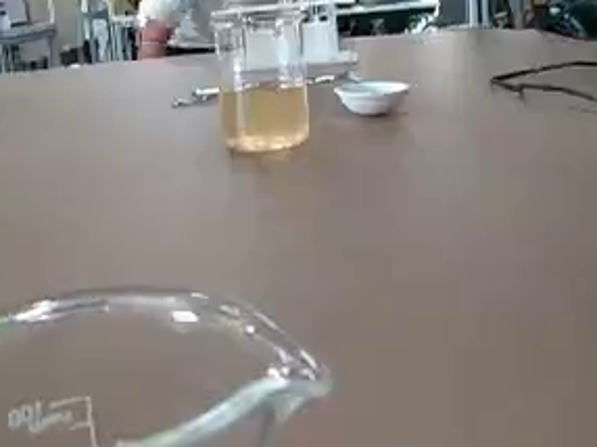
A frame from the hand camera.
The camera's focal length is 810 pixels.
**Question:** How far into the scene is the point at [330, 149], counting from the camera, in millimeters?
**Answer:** roughly 626 mm

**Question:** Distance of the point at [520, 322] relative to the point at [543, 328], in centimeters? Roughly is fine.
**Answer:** roughly 1 cm

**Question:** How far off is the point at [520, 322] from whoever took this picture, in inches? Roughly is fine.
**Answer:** roughly 12 in

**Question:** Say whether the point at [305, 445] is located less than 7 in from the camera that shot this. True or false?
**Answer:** false

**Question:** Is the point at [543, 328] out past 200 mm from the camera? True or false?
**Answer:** true

